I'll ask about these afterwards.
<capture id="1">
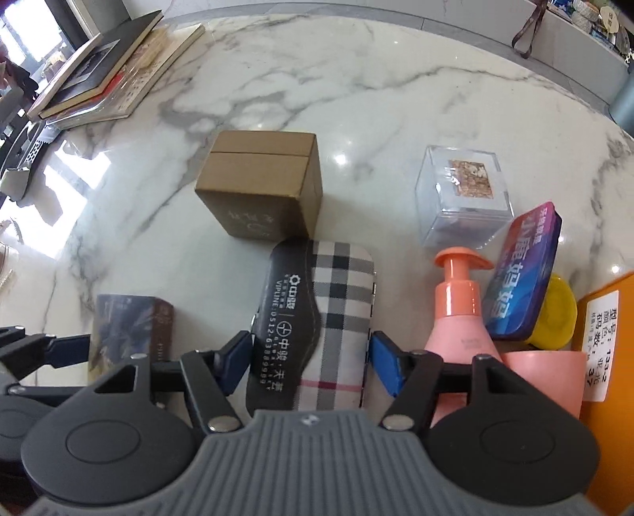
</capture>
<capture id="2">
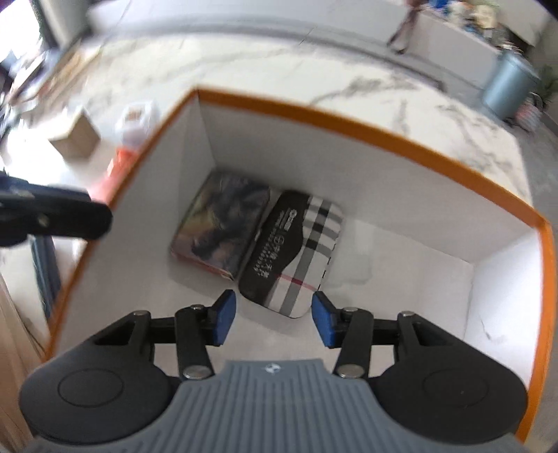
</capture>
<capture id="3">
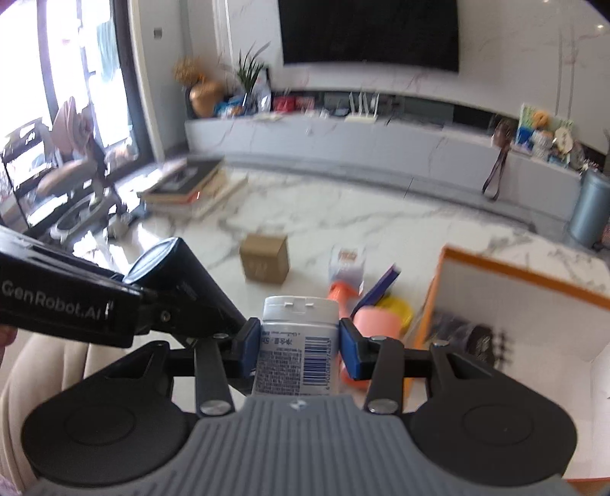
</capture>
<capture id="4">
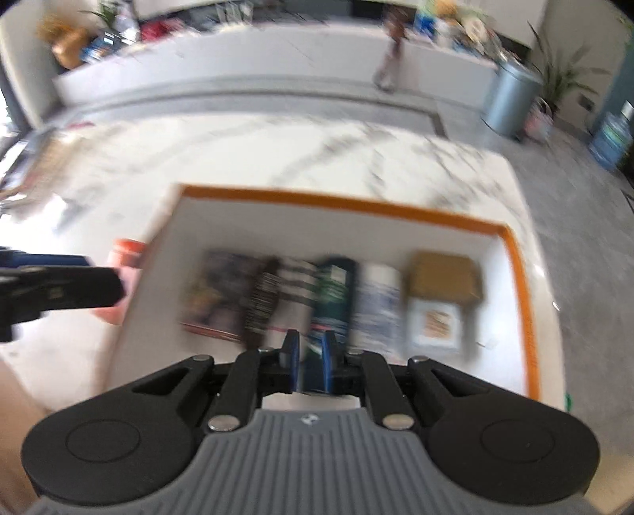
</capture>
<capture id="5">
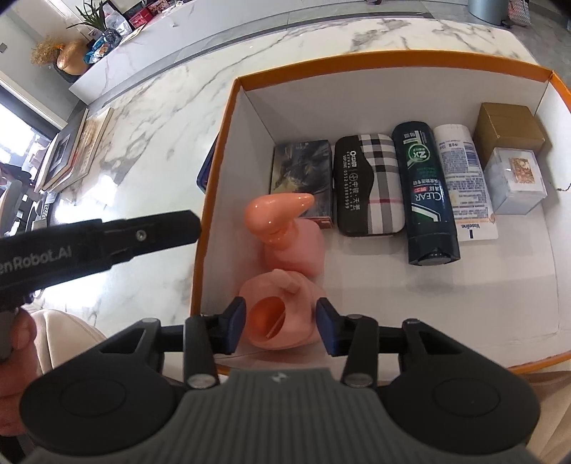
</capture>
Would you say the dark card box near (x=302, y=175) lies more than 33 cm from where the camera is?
no
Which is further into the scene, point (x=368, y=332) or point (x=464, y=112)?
point (x=464, y=112)
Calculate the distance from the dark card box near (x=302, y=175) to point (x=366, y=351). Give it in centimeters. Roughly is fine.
18 cm
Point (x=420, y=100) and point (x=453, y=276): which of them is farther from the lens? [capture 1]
point (x=420, y=100)
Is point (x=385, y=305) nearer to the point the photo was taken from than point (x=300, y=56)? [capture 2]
yes
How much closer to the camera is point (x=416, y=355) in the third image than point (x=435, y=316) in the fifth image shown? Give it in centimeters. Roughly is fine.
8 cm
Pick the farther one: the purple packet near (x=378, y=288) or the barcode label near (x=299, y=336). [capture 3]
the purple packet
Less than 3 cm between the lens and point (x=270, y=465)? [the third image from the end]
no
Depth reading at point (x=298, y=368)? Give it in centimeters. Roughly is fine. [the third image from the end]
11 cm
